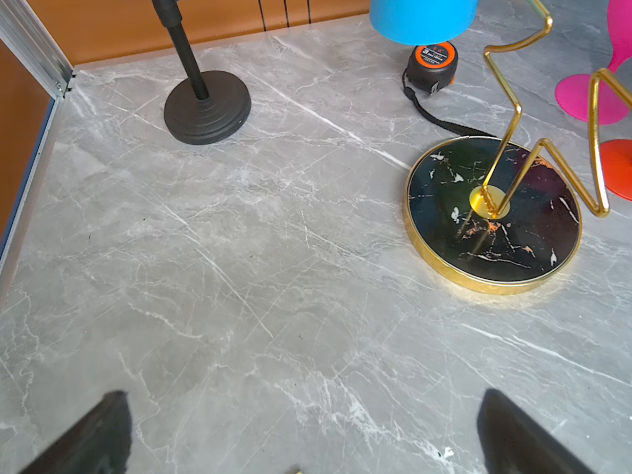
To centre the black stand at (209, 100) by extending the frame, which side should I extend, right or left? Left
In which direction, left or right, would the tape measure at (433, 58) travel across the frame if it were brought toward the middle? Left
